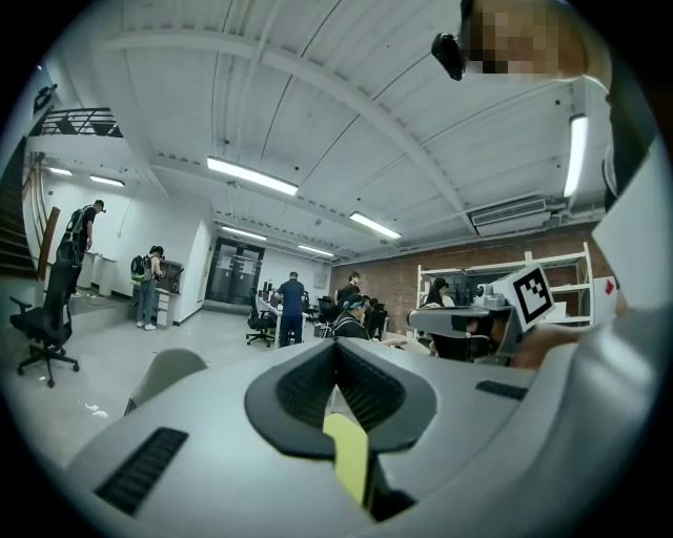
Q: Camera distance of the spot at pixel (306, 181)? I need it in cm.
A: 229.5 centimeters.
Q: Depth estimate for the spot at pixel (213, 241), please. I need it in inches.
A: 180.5 inches.
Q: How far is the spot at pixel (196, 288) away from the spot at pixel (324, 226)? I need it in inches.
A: 151.6 inches.
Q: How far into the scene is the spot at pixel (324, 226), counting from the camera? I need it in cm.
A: 398.5 centimeters.
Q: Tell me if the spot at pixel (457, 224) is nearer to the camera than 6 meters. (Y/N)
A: Y.
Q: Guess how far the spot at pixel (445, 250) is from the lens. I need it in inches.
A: 126.8 inches.
